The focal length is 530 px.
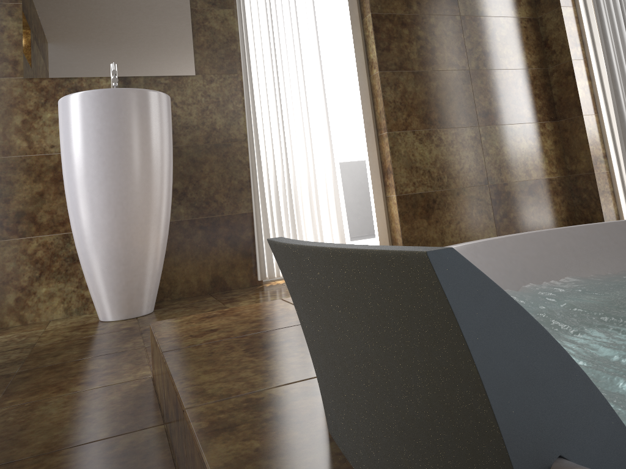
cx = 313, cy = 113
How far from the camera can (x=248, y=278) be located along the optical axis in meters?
2.57

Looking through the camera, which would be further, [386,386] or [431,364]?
[386,386]

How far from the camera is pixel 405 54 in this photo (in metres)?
3.14

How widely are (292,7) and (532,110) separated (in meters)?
1.70

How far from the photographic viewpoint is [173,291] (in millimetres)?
2439

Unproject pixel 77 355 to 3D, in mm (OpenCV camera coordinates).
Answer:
(-697, 719, 1567)

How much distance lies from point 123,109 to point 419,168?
1.68 meters

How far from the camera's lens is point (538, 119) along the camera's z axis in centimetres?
340

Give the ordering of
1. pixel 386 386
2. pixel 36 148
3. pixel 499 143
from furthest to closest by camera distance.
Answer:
pixel 499 143 → pixel 36 148 → pixel 386 386

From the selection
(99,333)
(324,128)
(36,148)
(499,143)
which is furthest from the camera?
(499,143)

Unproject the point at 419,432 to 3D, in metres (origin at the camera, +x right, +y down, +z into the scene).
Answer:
(0.07, 0.21, 0.35)

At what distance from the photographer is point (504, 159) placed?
324 centimetres

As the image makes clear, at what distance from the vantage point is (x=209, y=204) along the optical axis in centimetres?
257

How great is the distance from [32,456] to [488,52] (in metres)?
3.10

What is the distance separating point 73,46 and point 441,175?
2074 millimetres

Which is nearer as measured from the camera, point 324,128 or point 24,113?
point 24,113

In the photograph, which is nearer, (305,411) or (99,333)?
(305,411)

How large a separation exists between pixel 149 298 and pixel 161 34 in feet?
4.14

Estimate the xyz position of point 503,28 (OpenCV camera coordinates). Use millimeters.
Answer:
(1244, -554, 3452)

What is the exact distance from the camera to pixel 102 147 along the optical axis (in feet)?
6.72

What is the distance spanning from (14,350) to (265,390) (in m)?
1.42

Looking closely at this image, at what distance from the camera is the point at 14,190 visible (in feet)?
7.53

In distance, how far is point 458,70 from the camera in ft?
10.7
